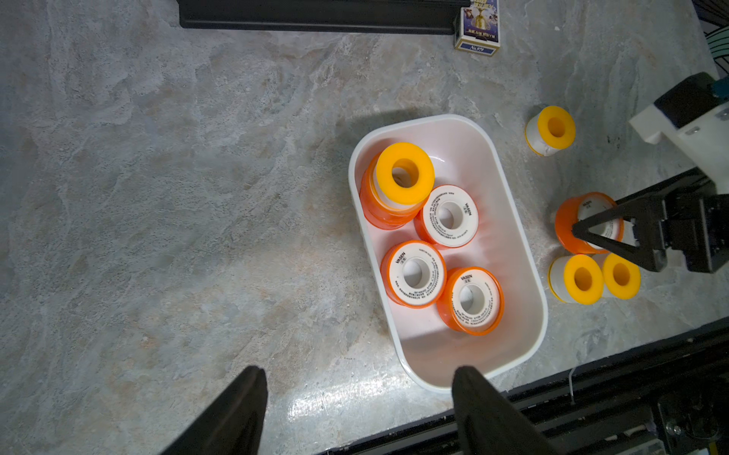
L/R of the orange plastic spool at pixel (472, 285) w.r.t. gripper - right
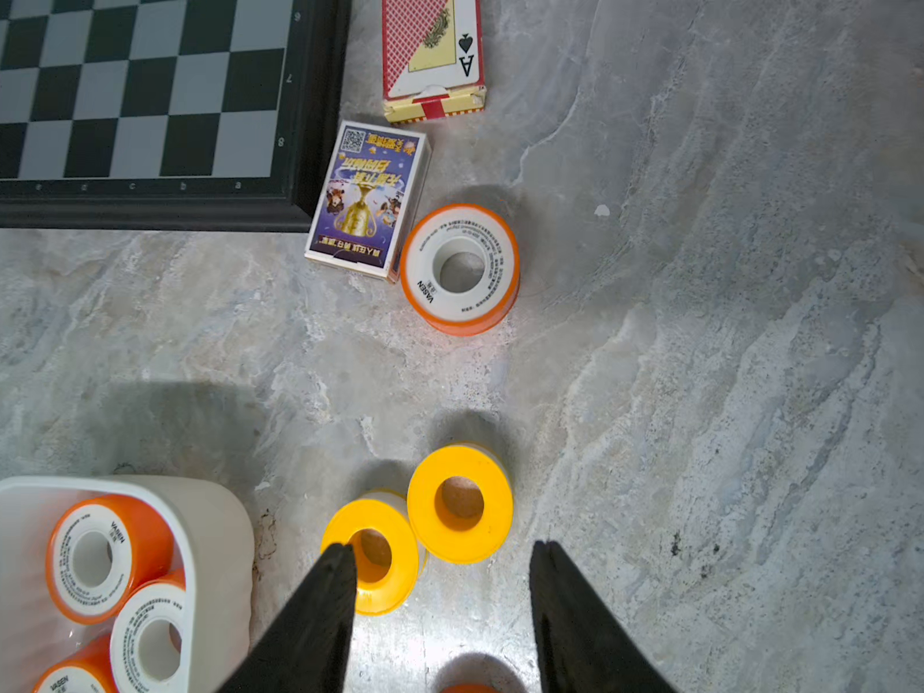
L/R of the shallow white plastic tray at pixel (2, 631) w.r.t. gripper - left
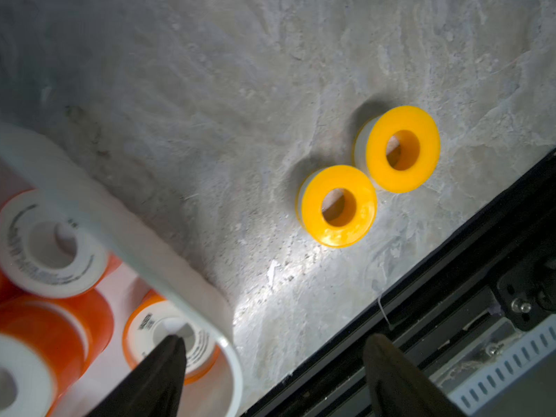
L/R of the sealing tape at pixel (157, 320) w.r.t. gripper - left
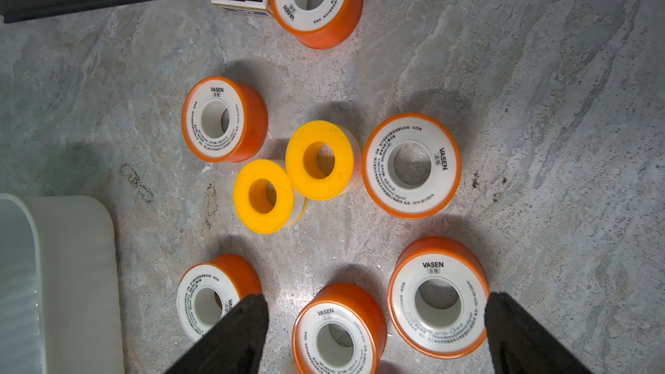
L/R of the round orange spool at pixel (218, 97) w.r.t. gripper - left
